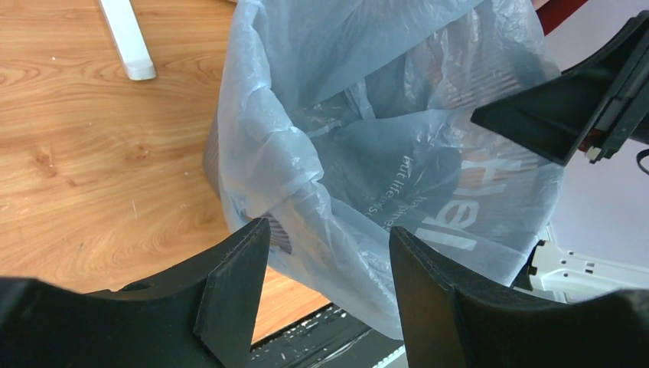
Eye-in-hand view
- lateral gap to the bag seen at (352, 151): Right by 2.4cm
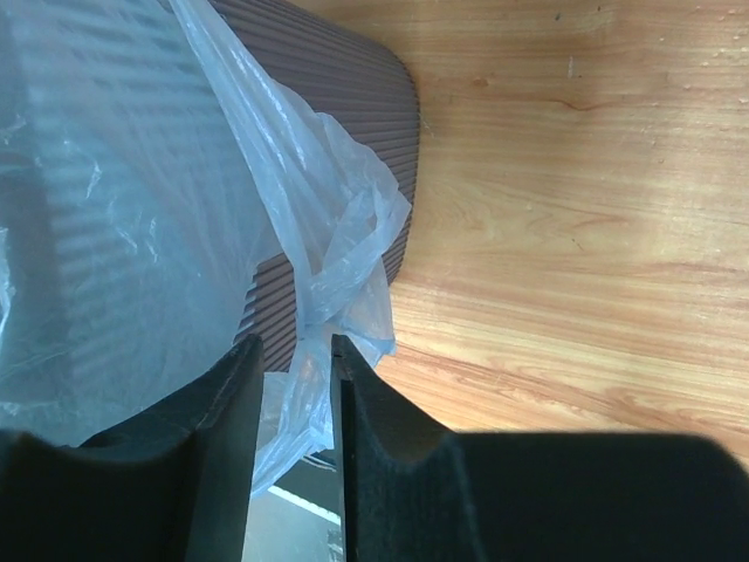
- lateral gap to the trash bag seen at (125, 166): Left by 3.9cm
